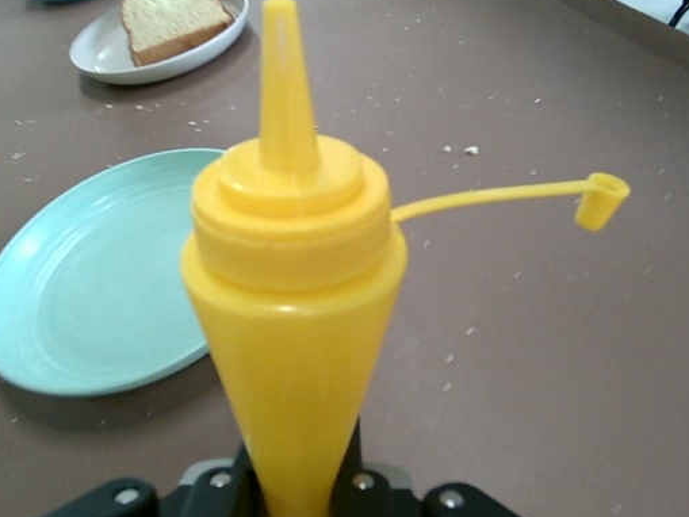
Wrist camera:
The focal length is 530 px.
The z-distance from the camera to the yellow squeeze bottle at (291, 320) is 7.9 centimetres.
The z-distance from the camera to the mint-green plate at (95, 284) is 34.1 centimetres.
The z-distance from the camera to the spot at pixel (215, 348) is 9.1 centimetres.
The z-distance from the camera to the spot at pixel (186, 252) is 8.6 centimetres.
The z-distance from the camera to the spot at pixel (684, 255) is 28.4 centimetres.
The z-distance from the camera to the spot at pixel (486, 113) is 39.8 centimetres.
